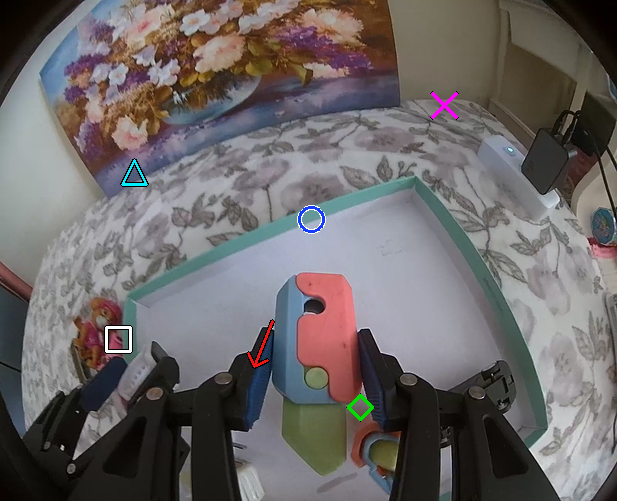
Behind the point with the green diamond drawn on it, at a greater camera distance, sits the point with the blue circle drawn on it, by five centimetres.
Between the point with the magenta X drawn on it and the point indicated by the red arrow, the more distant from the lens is the point with the magenta X drawn on it.
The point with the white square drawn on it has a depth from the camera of seventeen centimetres.
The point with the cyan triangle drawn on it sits thirty-three centimetres from the camera.
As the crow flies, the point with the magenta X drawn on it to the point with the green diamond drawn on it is forty-five centimetres.
